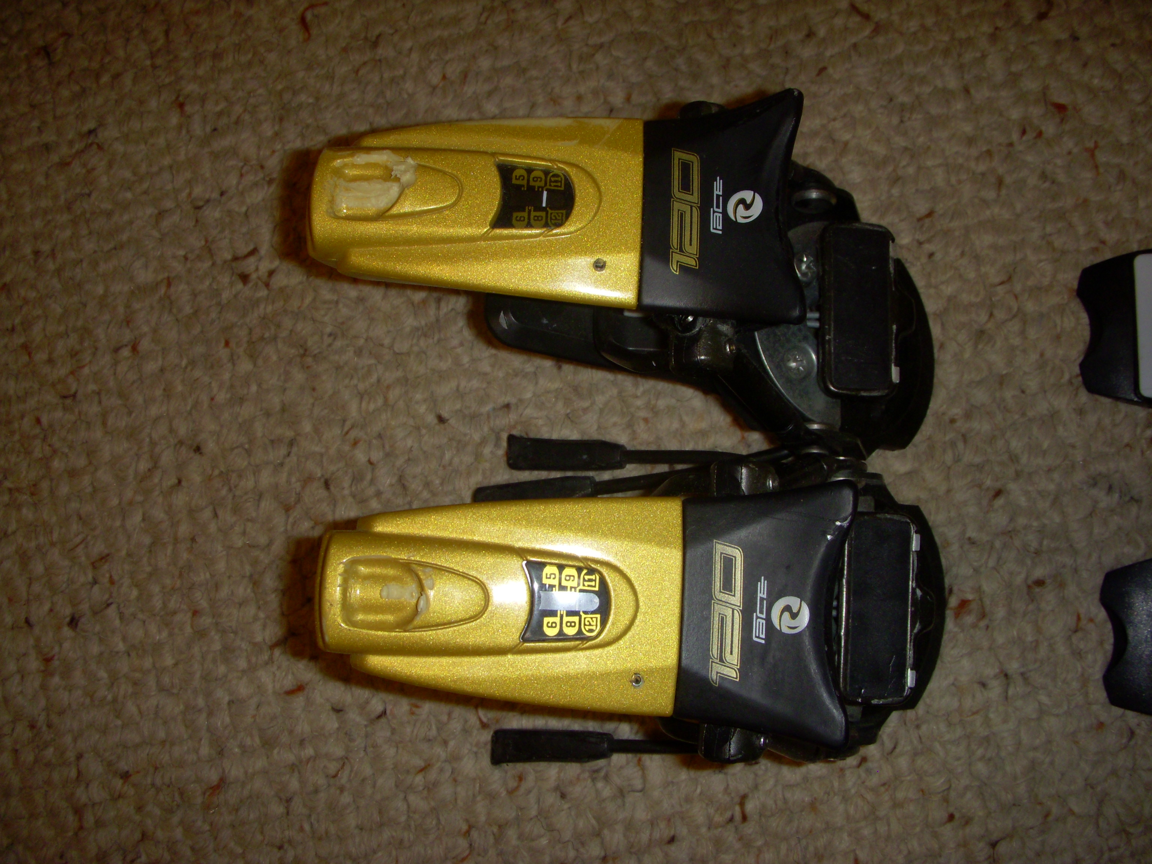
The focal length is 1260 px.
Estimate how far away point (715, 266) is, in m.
0.396
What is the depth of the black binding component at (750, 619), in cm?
40.5
